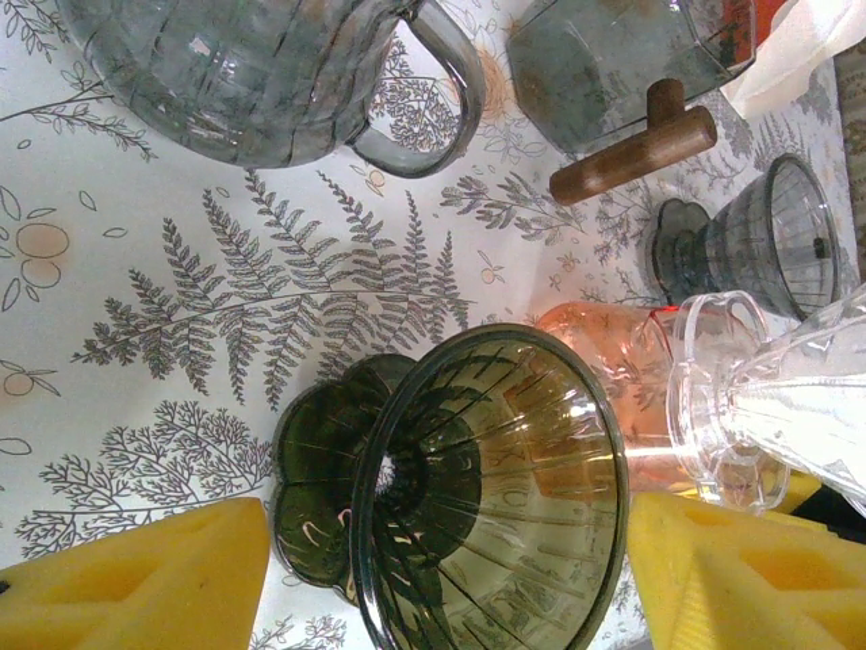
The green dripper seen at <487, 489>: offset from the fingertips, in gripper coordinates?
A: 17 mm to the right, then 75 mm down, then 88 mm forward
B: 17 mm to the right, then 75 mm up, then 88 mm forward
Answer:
A
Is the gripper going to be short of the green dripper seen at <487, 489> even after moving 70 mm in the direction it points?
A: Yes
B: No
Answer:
A
